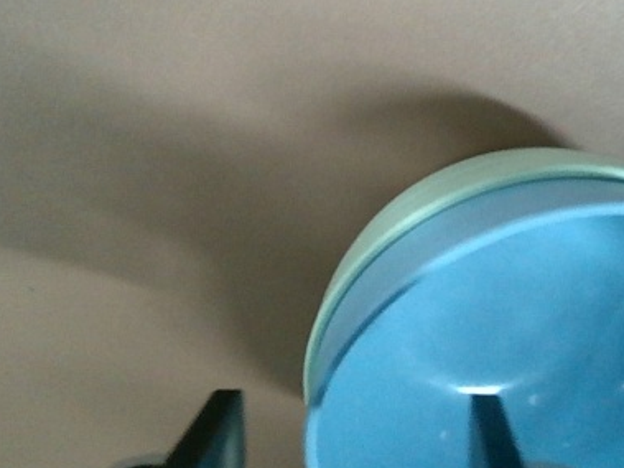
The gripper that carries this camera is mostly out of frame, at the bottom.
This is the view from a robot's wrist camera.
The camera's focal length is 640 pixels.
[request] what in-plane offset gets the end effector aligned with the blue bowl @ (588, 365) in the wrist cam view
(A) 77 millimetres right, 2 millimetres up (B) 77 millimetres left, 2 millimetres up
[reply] A
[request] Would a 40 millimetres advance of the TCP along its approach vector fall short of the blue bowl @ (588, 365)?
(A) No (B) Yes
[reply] B
